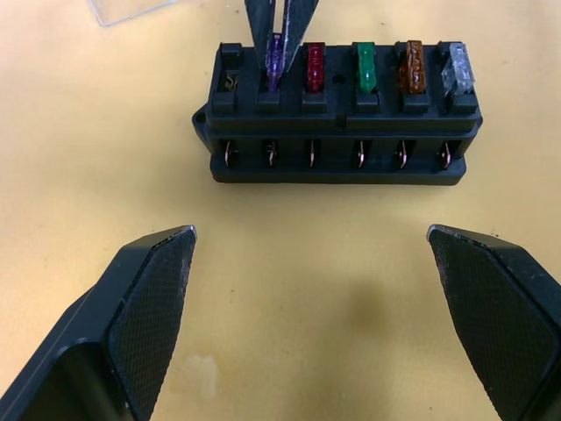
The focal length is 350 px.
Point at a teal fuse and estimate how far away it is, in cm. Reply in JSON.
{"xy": [366, 48], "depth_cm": 11.5}
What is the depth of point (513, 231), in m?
0.120
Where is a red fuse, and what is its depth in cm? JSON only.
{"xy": [316, 48], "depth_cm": 11.4}
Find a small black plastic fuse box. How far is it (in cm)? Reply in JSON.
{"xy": [388, 135], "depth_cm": 11.3}
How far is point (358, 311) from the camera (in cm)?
11.1
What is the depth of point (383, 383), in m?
0.101
